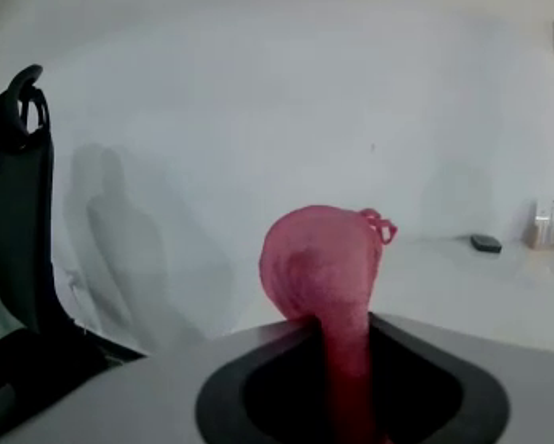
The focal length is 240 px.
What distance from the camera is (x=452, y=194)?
45.9cm

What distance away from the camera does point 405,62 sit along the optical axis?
0.400 metres

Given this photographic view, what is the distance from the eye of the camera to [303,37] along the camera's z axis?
44.6 cm

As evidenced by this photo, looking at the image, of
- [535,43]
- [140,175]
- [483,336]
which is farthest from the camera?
[140,175]

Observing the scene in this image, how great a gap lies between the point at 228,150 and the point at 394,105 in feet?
1.319

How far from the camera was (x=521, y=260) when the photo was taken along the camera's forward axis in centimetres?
35.9

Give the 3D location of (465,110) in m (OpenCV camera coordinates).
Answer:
(0.410, -0.250, 0.389)

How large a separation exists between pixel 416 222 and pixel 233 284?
529mm

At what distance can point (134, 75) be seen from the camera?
0.592 meters

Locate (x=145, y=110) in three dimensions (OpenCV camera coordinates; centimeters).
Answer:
(-37.4, -29.2, 61.4)

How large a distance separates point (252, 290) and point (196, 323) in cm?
28.1

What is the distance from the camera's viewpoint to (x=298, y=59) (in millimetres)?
466

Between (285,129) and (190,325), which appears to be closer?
(285,129)

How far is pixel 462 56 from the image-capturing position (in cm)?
35.0

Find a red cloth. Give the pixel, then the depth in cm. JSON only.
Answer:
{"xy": [322, 258], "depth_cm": 10.8}

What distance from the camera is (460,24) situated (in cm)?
32.4

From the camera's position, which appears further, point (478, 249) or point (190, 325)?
point (190, 325)

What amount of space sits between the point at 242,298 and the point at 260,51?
0.654 meters
